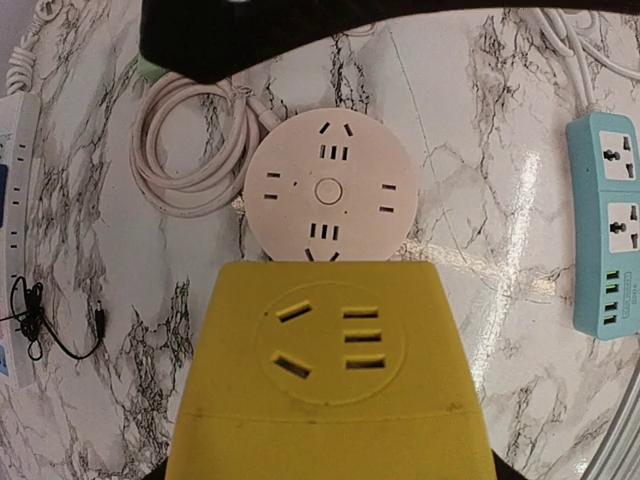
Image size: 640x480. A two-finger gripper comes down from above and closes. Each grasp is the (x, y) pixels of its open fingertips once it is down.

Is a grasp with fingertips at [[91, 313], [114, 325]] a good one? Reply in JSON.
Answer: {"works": true}

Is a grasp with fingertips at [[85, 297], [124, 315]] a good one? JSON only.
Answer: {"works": true}

